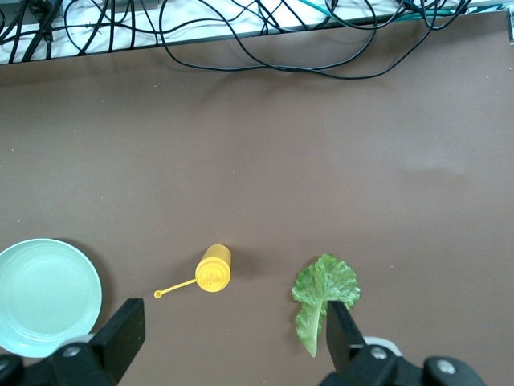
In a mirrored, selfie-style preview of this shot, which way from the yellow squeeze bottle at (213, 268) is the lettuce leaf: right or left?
left
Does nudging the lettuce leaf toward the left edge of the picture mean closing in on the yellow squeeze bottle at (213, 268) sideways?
yes
